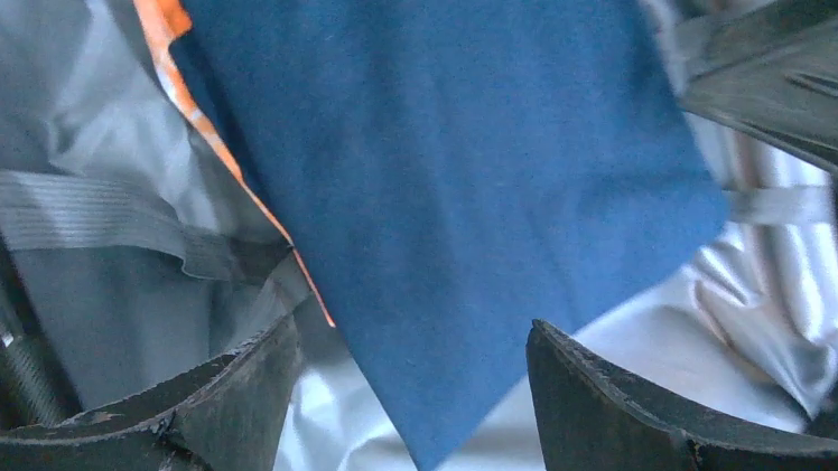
If the camera stays put, does the grey strap at [798, 206] need to go right or left to end up horizontally centred?
Left
For the grey strap at [798, 206], the stationary target, which direction must the navy cloth at [455, 133] be moved horizontally in the image?
Right
For reaching the grey strap at [798, 206], does the navy cloth at [455, 133] go up or down in the picture?
Down
